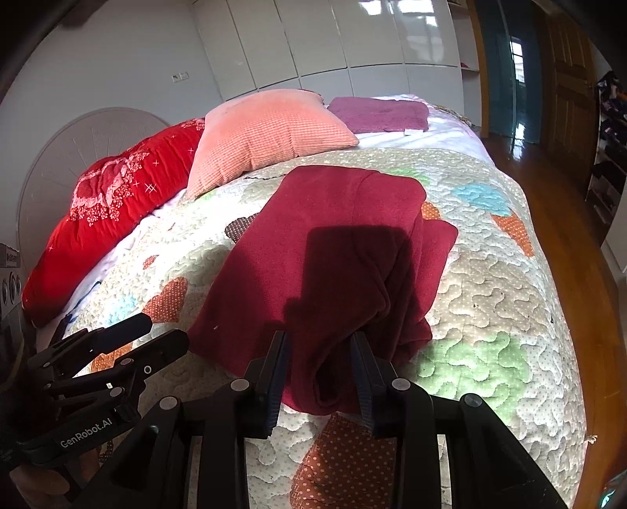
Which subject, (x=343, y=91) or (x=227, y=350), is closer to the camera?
(x=227, y=350)

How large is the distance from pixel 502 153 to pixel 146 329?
2598mm

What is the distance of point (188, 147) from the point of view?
598 millimetres

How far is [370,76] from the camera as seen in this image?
130.5cm

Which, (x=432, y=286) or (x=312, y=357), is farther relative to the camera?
(x=432, y=286)

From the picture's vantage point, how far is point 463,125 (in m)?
0.551

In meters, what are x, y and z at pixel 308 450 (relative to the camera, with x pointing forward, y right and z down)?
(0.139, -0.005, 0.121)

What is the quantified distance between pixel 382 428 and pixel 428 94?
2.067 meters

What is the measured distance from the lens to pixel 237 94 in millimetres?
1725

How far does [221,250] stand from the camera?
0.339 metres

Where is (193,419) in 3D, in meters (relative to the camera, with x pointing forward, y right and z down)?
(0.063, -0.040, 0.047)

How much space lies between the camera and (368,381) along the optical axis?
3.18 inches

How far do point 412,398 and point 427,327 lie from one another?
0.408 feet

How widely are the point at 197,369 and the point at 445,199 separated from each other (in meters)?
0.370

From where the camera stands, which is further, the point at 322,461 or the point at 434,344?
the point at 434,344

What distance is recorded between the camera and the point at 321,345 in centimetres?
14.5

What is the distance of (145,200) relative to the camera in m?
0.535

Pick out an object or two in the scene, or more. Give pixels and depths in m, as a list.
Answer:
- flat purple cloth (380, 114): 0.584 m
